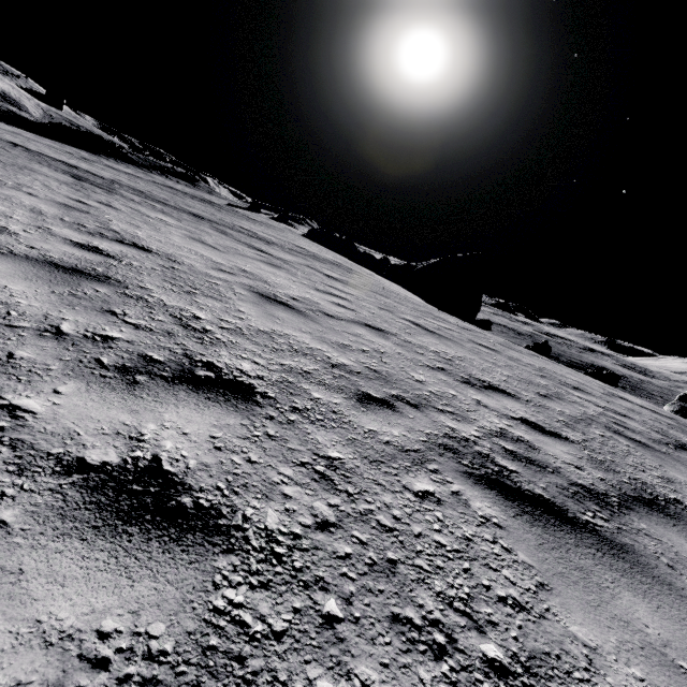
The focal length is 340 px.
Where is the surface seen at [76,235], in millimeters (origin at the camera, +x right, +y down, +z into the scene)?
(-3537, -1430, 4555)

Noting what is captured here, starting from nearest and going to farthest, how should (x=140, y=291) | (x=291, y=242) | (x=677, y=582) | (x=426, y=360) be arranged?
(x=677, y=582), (x=140, y=291), (x=426, y=360), (x=291, y=242)

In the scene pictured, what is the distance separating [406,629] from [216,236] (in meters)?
10.7

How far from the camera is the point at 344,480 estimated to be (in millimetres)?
1863

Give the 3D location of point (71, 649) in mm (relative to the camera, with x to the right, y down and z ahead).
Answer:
(-681, 767, 859)

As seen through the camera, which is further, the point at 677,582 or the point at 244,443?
the point at 677,582

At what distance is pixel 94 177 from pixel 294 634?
17.6m

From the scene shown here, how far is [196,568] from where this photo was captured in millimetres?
1153

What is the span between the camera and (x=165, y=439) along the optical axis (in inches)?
65.2

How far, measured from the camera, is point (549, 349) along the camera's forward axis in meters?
24.0

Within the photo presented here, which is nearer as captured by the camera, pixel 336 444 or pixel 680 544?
pixel 336 444

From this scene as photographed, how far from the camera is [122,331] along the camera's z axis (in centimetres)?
253

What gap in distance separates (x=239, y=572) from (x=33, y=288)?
2775mm

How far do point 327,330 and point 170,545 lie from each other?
12.2 ft

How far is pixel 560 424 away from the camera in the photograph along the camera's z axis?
14.8 feet

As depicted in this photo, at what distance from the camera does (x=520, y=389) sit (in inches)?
221

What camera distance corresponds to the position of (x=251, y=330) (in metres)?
3.60

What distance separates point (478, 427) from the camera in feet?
11.0

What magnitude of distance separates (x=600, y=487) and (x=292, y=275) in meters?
7.10

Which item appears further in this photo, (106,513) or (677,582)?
(677,582)

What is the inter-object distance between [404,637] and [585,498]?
2.34m

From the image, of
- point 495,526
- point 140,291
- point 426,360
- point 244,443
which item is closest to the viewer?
point 244,443

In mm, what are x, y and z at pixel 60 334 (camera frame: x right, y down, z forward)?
(-1793, -58, 2178)
